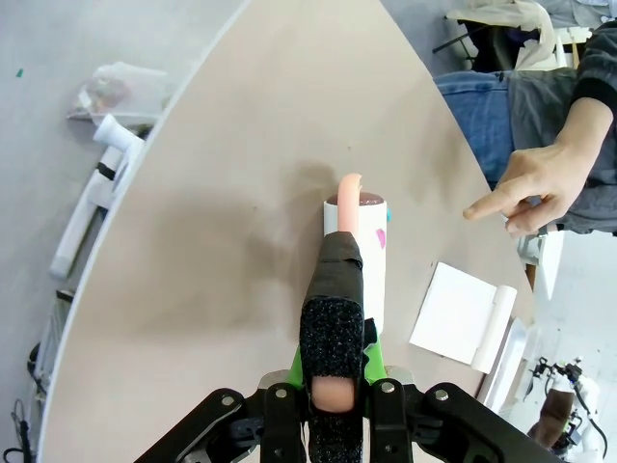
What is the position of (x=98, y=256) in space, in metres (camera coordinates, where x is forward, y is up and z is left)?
(0.155, -0.010, 0.106)

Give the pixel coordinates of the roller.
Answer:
[372, 251]

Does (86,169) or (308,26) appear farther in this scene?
(86,169)

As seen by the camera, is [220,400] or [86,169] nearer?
[220,400]

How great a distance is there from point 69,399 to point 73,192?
85.7 cm

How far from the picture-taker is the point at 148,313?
179 mm

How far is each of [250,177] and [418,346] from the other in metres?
0.286

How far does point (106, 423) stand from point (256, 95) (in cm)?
22.2

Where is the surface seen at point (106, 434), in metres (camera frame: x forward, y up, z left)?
(0.163, -0.119, 0.122)

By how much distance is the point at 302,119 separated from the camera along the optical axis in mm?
232

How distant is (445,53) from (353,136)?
2.357 metres

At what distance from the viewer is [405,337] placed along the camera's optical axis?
374 millimetres

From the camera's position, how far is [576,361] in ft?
4.948

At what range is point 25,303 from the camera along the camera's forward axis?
723 mm

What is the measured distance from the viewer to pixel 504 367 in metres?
0.819

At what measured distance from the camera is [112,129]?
1.044ft

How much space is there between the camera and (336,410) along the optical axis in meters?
0.100

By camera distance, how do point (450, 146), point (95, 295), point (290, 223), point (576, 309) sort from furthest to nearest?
point (576, 309)
point (450, 146)
point (290, 223)
point (95, 295)
